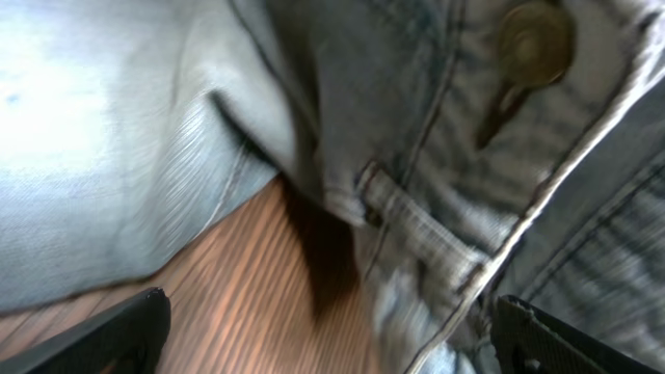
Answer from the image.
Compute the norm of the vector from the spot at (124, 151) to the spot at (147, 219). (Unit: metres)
It's about 0.030 m.

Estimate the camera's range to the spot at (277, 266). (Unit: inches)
Maybe 6.5 in.

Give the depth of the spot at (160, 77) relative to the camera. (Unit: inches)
Its depth is about 6.2 in.

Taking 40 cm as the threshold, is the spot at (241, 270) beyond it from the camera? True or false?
false

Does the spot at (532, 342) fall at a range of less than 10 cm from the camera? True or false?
true

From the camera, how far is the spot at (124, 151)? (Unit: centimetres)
Depth: 13.9 cm.

